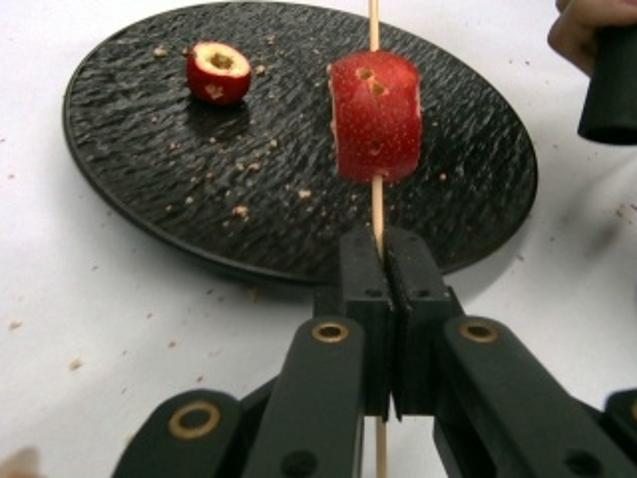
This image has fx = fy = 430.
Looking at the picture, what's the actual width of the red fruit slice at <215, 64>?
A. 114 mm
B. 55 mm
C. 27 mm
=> C. 27 mm
